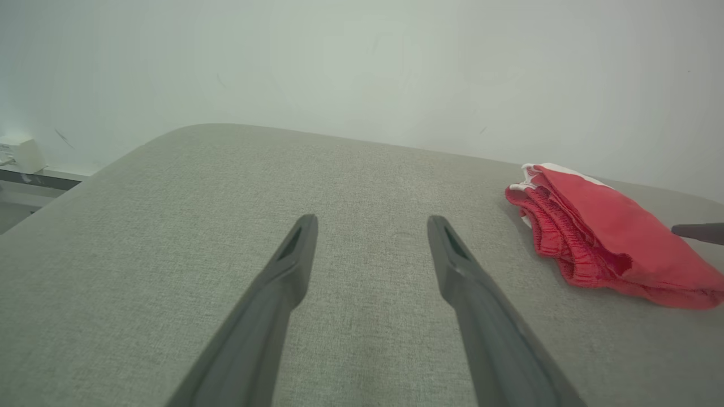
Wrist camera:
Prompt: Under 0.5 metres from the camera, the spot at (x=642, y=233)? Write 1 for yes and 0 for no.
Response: 1

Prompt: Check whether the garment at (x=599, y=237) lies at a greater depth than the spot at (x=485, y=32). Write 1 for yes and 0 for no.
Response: 0

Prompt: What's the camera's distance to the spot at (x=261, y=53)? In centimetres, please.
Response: Somewhere near 54.6 centimetres.

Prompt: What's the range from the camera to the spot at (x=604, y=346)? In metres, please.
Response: Roughly 0.194 metres.

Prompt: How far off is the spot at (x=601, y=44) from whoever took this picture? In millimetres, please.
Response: About 514 millimetres from the camera.

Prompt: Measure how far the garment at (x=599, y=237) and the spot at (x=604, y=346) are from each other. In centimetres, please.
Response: I get 8.4 centimetres.

